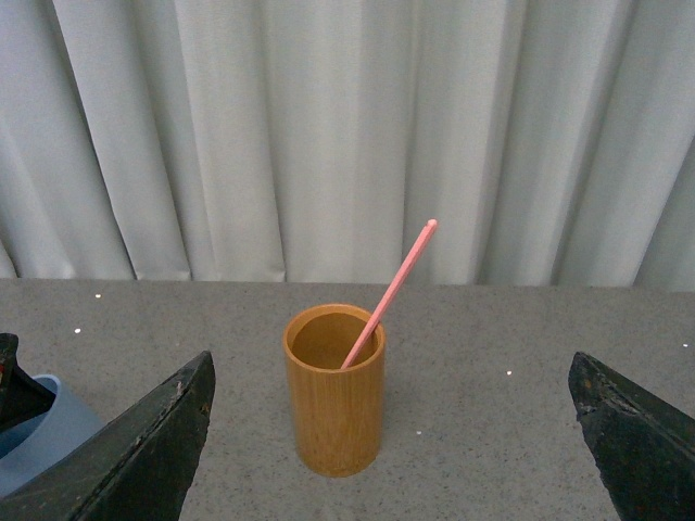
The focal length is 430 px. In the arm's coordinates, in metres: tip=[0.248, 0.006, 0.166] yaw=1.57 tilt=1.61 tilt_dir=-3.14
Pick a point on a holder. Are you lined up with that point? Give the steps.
Holder: pixel (333, 413)
Going straight down, the gripper lands: below the picture
Offset right in the picture: about -0.025 m
Offset up in the picture: about 0.164 m
Picture right, in the arm's axes = (cos(yaw), sin(yaw)) = (cos(1.57), sin(1.57)) = (0.001, 1.000)
Picture up, in the arm's axes = (-sin(yaw), cos(yaw)) = (-1.000, 0.001)
Move = offset right * picture right + offset up * picture up = -0.025 * (0.001, 1.000) + 0.164 * (-1.000, 0.001) = (-0.164, -0.025) m
Goal = tip + move = (0.248, 0.006) + (-0.164, -0.025) = (0.084, -0.019) m
Length of the move = sqrt((-0.164)^2 + (-0.025)^2) = 0.166 m
Lined up (within 0.02 m)? 0.166 >= 0.02, so no
